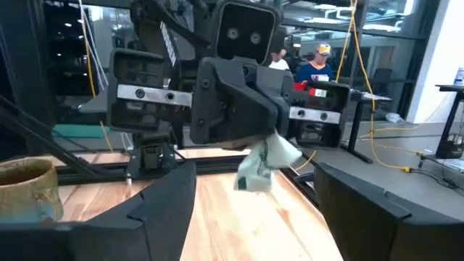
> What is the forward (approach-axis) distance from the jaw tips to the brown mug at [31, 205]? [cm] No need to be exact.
21 cm
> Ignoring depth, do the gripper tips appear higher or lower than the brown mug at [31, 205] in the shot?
higher
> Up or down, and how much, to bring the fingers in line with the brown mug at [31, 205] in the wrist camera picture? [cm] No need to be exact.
19 cm down
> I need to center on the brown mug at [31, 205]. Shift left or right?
left
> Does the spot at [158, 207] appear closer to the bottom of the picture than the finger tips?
yes
